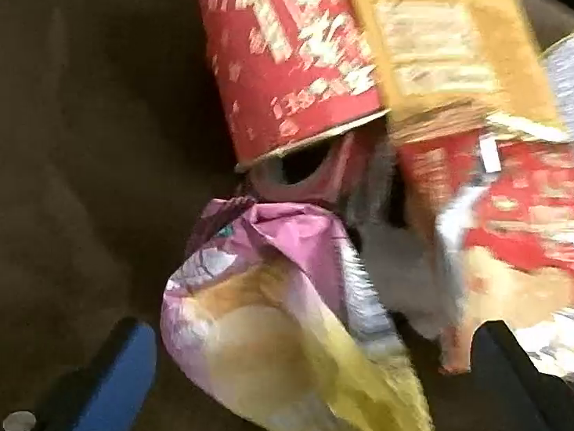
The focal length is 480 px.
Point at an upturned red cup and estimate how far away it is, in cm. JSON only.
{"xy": [285, 47], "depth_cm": 16.1}
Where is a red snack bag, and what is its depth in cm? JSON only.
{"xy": [521, 266], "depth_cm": 13.6}
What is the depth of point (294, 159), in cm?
18.9
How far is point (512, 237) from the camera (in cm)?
13.9
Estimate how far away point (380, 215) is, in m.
0.17
